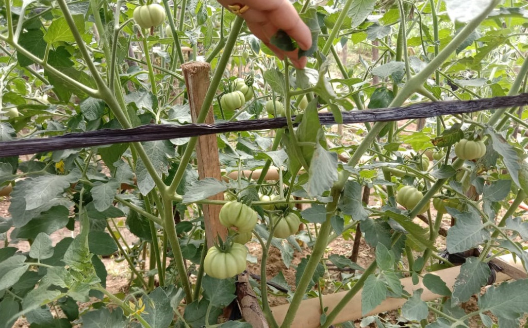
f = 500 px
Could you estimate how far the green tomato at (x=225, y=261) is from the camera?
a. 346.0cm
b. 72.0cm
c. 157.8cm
b. 72.0cm
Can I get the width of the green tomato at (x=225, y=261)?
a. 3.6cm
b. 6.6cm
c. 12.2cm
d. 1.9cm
b. 6.6cm
